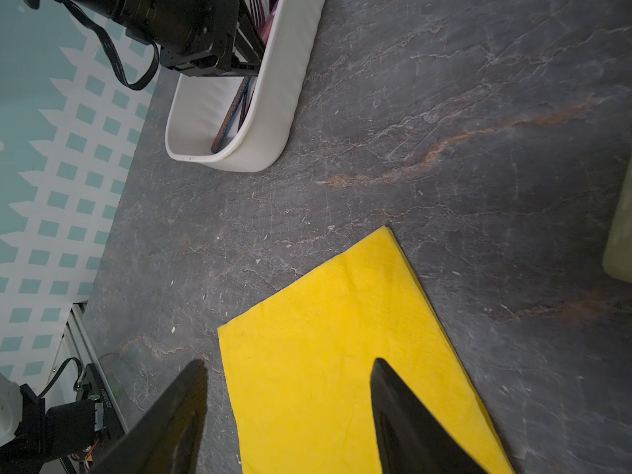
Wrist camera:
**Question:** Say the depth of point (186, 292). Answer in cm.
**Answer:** ~33.4 centimetres

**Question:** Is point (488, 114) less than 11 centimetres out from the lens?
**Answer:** no

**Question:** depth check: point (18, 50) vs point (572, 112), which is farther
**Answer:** point (18, 50)

